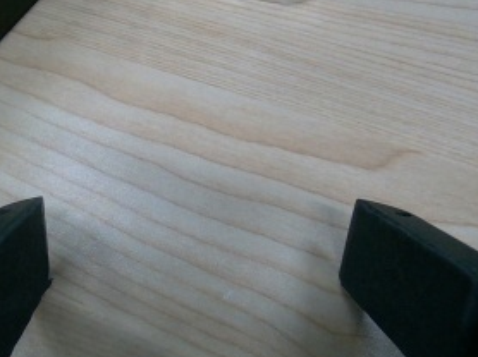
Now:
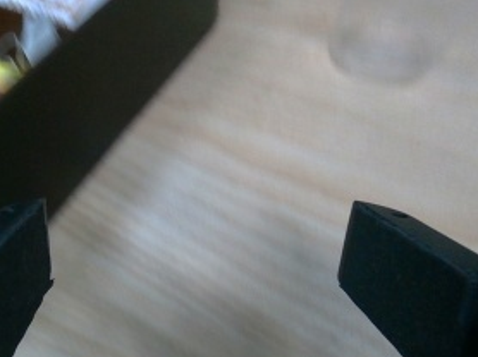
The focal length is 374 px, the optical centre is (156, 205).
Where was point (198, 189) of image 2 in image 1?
[56, 135]
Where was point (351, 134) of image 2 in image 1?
[240, 59]
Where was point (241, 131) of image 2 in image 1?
[112, 62]
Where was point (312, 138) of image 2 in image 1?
[195, 65]
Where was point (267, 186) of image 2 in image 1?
[142, 124]
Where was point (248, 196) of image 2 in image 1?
[118, 138]
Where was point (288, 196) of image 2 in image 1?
[166, 135]
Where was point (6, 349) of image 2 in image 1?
on the gripper
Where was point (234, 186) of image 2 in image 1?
[102, 127]
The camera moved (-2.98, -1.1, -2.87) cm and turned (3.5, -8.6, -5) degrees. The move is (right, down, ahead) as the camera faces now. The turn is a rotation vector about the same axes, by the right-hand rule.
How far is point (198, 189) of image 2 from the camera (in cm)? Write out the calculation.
Same point in image 1: (56, 135)
Lens distortion: small
With the camera's turn undone = (56, 135) rotated by (-3.5, 8.6, 5) degrees = (120, 154)
Parallax in x = 120 - 198 = -78 px
Pixels from centre = 120 - 156 = -36 px
Depth = (focal length * move right - pixels from centre * move ahead) / parallax = (374 * (-2.98) - (-36) * (-2.87)) / (-78) = (-1114.52 - 103.32) / (-78) = -1217.84 / (-78) = 15.6 cm
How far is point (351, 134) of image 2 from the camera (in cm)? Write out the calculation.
Same point in image 1: (240, 59)
Lens distortion: small
With the camera's turn undone = (240, 59) rotated by (-3.5, 8.6, 5) degrees = (311, 89)
Parallax in y = 89 - 134 = -45 px
Pixels from centre = 89 - 205 = -116 px
Depth = (focal length * move down - pixels from centre * move ahead) / parallax = (374 * (-1.1) - (-116) * (-2.87)) / (-45) = (-411.4 - 332.92) / (-45) = -744.32 / (-45) = 16.5 cm
